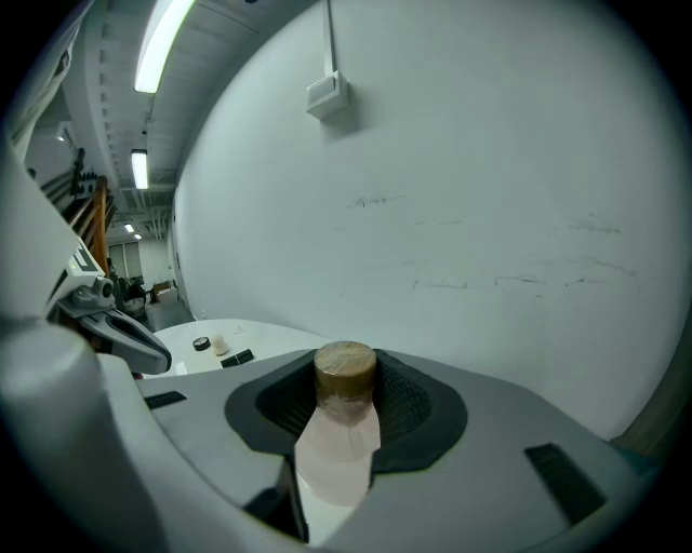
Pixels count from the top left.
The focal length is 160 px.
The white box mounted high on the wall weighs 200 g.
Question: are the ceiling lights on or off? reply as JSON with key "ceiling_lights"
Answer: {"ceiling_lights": "on"}

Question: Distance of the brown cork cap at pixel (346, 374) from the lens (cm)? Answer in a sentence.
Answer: From the lens, the brown cork cap at pixel (346, 374) is about 7.8 centimeters away.

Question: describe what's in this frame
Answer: A wrist-camera view of a gripper with dark pads around a brown-topped object, with a white table, a large scuffed white wall and a room with ceiling lights behind.

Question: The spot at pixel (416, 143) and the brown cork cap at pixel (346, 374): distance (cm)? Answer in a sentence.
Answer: The Euclidean distance from the spot at pixel (416, 143) to the brown cork cap at pixel (346, 374) measures 33.1 centimeters.

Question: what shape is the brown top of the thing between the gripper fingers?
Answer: It's a short cylinder with a round, flat top.

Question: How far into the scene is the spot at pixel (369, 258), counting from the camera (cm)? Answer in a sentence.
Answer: The picture puts the spot at pixel (369, 258) at a depth of 30.9 centimeters.

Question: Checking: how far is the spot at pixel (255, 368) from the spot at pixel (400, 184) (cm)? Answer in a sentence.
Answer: The 3D distance between the spot at pixel (255, 368) and the spot at pixel (400, 184) comes to 46.9 centimeters.

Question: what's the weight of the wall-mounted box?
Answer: 200 g

